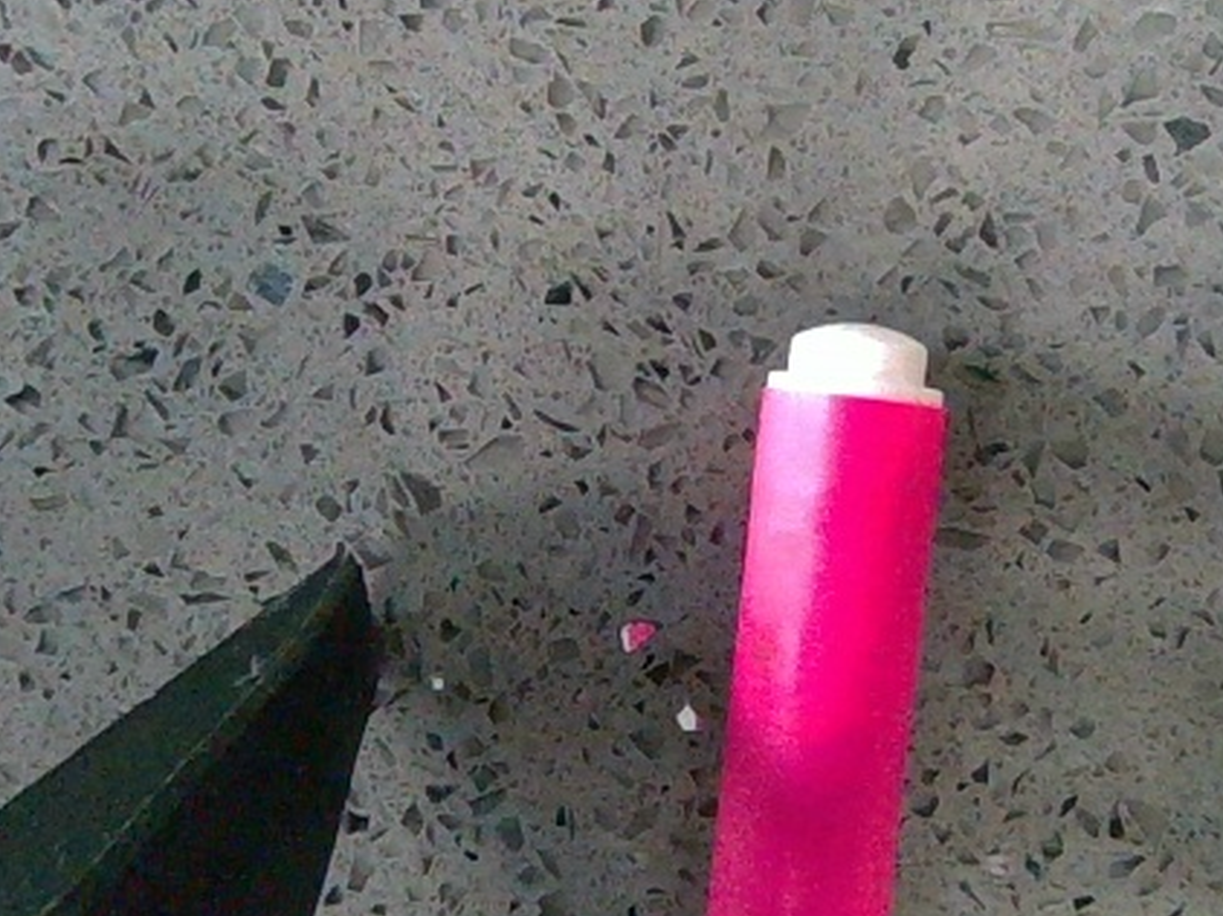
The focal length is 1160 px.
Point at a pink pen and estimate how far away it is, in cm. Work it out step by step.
Location: (824, 711)
Endpoints: (730, 670), (915, 689)
Span in the image = √((915 - 730)² + (689 - 670)²) = 186 px
True span ≈ 1.5 cm
Depth = focal length · true span / span in the image = 1160 · 1.5 / 186 = 9.4 cm
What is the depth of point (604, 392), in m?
0.105
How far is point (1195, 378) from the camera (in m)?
0.102
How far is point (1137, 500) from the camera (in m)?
0.101
